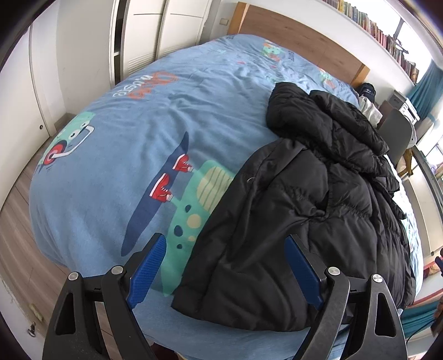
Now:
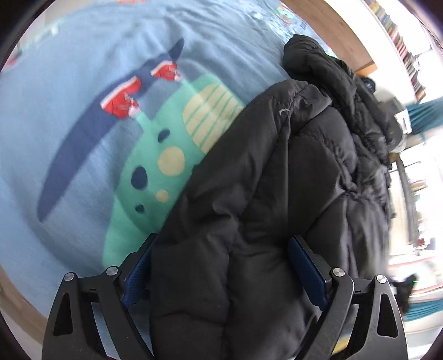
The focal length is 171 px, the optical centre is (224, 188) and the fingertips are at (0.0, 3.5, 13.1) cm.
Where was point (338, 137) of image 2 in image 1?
[300, 180]
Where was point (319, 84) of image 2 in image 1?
[295, 132]
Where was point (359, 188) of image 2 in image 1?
[327, 211]
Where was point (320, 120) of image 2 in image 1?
[285, 172]
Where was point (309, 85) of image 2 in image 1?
[282, 142]
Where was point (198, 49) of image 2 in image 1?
[199, 139]
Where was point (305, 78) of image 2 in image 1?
[283, 131]
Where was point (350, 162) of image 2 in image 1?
[316, 194]
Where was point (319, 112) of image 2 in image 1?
[285, 166]
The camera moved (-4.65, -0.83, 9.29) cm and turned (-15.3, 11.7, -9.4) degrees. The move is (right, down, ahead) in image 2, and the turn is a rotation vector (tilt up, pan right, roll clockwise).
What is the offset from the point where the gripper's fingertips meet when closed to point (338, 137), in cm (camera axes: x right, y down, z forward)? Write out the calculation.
Match in image 1: (300, 180)
Lens distortion: too large to triangulate
Estimated depth ≈ 13.9 cm
Right of the camera ≈ 11.6 cm
Down from the camera ≈ -5.2 cm
From the fingertips = (right, down, depth) - fingertips = (11.6, -5.2, 13.9) - (0.0, 3.5, 13.1) = (11.6, -8.7, 0.8) cm
If I closed now, would that point be between the fingertips? no
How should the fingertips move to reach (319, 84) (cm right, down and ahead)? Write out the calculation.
Match in image 1: (295, 132)
Lens distortion: too large to triangulate
Estimated depth ≈ 20.5 cm
Right of the camera ≈ 15.3 cm
Down from the camera ≈ -16.8 cm
From the fingertips = (right, down, depth) - fingertips = (15.3, -16.8, 20.5) - (0.0, 3.5, 13.1) = (15.3, -20.3, 7.4) cm
If I closed now, would that point be between the fingertips? no
